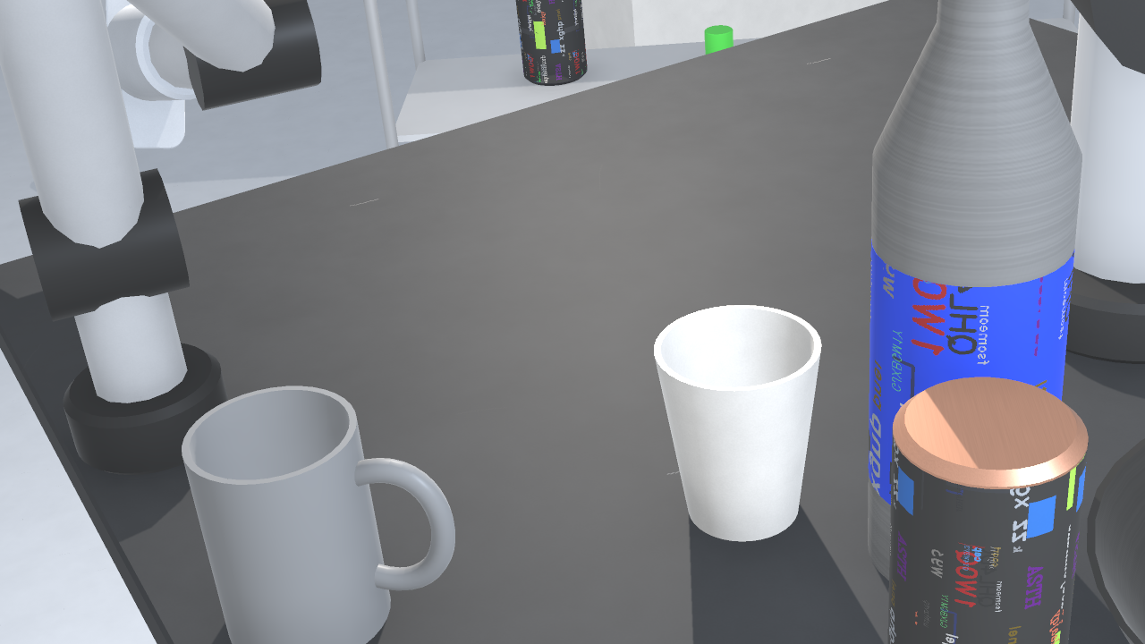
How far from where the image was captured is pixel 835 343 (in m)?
0.815

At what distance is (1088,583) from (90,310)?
47.2 cm

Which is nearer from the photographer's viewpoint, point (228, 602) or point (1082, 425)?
point (1082, 425)

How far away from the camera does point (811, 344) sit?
25.85 inches

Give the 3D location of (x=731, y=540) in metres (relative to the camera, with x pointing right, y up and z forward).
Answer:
(0.071, -0.098, 0.677)

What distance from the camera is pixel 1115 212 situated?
0.760 metres

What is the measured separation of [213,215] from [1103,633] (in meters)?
0.654

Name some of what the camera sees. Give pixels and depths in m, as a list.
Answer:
- cup (742, 426): 0.635 m

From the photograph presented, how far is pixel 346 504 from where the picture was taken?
60.6 cm

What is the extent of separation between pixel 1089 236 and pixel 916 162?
27.2 centimetres

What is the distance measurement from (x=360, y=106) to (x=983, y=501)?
258.2 centimetres

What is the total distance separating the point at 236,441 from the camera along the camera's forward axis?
0.642 metres

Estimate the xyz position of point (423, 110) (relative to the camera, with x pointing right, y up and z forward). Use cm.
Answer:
(-16.7, 23.8, 170.1)

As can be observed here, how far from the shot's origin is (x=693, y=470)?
663 millimetres

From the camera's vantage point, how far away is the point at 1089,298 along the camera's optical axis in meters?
0.765

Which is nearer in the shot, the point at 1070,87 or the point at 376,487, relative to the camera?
the point at 376,487

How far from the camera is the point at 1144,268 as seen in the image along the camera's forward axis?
76.9 cm
